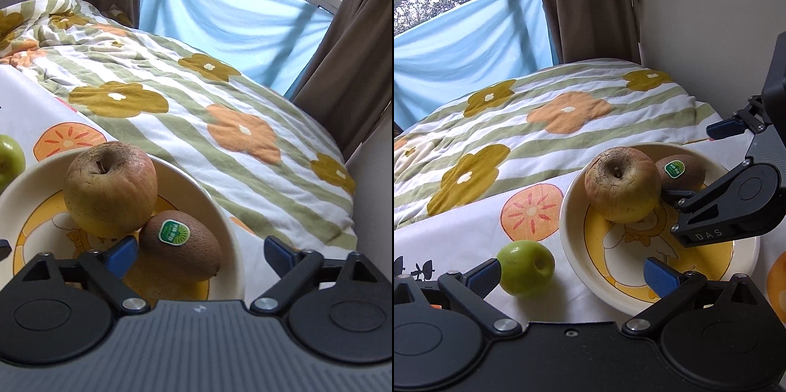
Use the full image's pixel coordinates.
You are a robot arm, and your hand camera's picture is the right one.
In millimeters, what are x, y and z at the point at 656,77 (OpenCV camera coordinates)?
(293, -505, 836)

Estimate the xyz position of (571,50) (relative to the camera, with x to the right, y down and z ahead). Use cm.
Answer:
(-9.1, -87.8, 114.6)

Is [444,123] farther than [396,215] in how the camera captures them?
Yes

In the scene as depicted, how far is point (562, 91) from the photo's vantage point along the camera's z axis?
2.781 ft

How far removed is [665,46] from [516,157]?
98.0cm

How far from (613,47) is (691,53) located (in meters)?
0.557

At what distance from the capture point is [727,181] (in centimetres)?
13.6

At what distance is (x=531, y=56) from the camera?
4.033 ft

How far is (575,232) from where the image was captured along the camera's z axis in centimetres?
21.0

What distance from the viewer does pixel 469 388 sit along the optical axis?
31 millimetres

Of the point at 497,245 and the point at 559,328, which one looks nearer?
the point at 559,328

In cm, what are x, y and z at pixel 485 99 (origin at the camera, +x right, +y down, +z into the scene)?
(-48.3, -46.7, 91.7)

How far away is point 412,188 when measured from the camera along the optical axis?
0.620m

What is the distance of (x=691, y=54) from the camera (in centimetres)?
80.8

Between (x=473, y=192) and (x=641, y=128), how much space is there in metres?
0.509

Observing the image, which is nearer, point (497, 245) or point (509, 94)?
point (497, 245)

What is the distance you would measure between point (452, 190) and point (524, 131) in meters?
0.294

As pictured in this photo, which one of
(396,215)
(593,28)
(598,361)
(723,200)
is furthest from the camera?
(593,28)

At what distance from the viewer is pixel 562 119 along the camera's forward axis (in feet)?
2.330

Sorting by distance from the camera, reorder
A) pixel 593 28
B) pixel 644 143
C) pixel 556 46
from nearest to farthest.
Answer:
pixel 644 143
pixel 593 28
pixel 556 46

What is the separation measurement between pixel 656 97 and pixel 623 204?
0.690 metres

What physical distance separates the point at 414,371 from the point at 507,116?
0.877 meters

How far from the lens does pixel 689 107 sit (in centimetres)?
65.8
